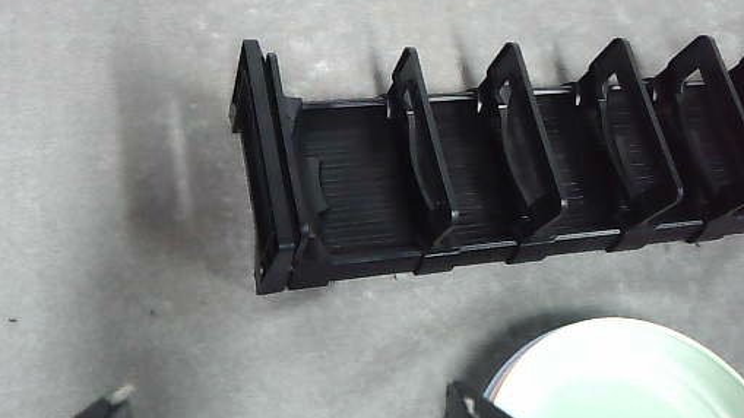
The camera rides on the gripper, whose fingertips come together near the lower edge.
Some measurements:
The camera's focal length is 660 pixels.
the green plate seen at (x=632, y=407) camera depth (cm) = 40.4
side offset from the gripper to the green plate seen at (x=632, y=407) (cm) = right by 20.6
gripper-frame up/down to the green plate seen at (x=632, y=407) (cm) = down by 16.2
